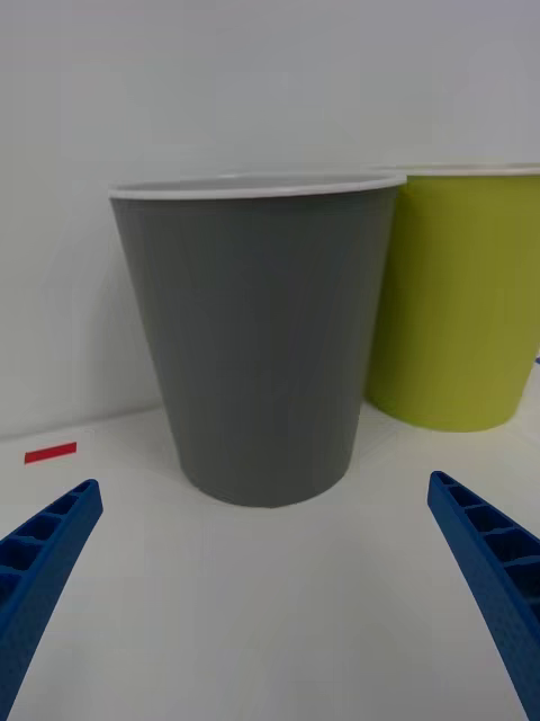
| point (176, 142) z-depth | 15.3 inches |
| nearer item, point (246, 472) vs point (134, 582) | point (134, 582) |
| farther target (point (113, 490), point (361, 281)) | point (113, 490) |
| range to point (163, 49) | 14.1 inches |
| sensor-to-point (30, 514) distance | 13.5 inches |
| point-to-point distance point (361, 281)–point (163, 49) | 10.3 inches |
